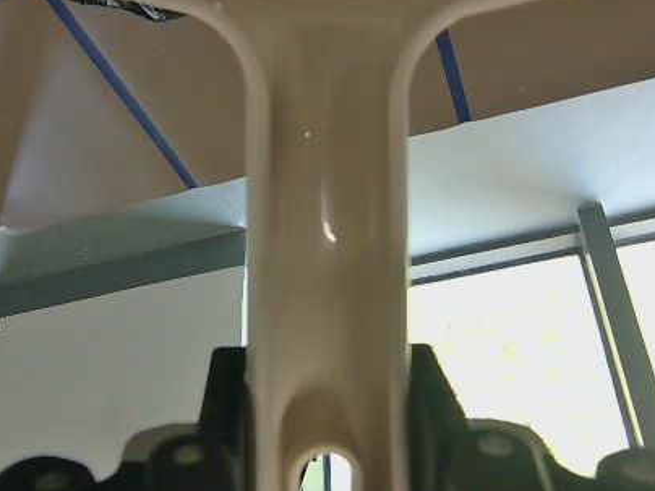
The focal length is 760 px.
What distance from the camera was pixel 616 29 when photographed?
53.0 centimetres

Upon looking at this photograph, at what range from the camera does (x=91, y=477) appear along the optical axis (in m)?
0.103

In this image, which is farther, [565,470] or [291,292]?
[291,292]

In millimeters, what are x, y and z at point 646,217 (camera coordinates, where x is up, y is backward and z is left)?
(69, -1881, -762)

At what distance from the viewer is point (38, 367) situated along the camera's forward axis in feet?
6.911

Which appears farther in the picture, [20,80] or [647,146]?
[647,146]

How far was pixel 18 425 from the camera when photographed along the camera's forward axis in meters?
2.059

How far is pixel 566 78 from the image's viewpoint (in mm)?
565

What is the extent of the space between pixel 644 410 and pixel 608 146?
55.2cm

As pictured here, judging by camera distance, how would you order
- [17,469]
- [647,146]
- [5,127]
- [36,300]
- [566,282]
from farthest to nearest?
[36,300]
[566,282]
[647,146]
[5,127]
[17,469]

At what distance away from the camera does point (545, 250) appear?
1.947 metres

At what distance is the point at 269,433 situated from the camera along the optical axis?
0.137 meters

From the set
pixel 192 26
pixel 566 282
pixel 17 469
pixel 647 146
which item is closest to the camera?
pixel 17 469

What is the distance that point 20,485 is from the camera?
3.90 inches

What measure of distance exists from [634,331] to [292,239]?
1.708 meters

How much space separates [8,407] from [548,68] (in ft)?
6.415

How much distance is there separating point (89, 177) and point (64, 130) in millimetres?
60

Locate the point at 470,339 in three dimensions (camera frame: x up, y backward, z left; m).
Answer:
(-0.236, -1.972, -0.360)

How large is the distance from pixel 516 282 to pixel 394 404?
1.893 metres

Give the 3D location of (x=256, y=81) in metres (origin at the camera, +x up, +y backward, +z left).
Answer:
(0.031, -0.140, 0.013)

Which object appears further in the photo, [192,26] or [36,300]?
[36,300]

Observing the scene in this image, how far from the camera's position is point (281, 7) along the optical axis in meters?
0.142

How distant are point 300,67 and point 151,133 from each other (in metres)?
0.483
